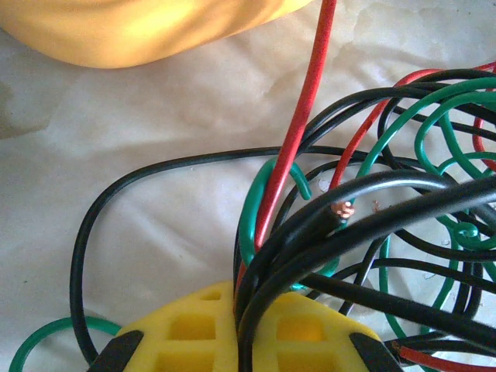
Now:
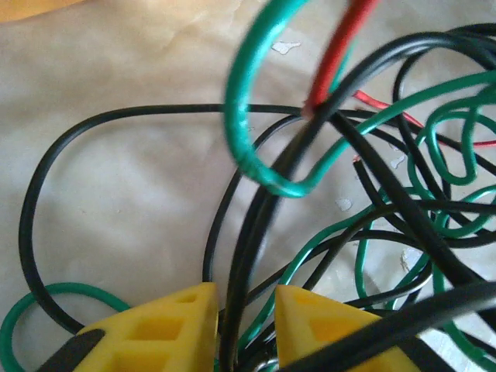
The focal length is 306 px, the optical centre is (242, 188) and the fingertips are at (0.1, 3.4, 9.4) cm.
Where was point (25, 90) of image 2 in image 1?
[136, 131]
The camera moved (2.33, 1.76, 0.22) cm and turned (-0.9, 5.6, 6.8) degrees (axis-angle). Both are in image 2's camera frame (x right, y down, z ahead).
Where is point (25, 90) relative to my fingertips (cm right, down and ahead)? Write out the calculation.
Same point in image 1: (136, 131)
Lens distortion: small
Corrected for the turn = (136, 131) rotated by (0.9, -5.6, -6.8) degrees = (94, 139)
Shift in x = 94 − 25 = 69 px
Pixels from centre = 94 − 242 = -148 px
Depth = (focal length × move right − pixels from centre × move ahead) ÷ shift = (306 × 2.33 − (-148) × 0.22) ÷ 69 = (712.98 − (-32.56)) ÷ 69 = 745.54 ÷ 69 = 10.8 cm
Right of the camera = (x − centre x) × depth ÷ focal length = (25 − 242) × 10.8 ÷ 306 = -7.7 cm
Down from the camera = (y − centre y) × depth ÷ focal length = (90 − 188) × 10.8 ÷ 306 = -3.5 cm
Offset = (right, down, depth) − fingertips = (-7.7, -3.5, 10.8) − (0.1, 3.4, 9.4) = (-7.8, -6.9, 1.4) cm
Is that point where the fingertips would close? no
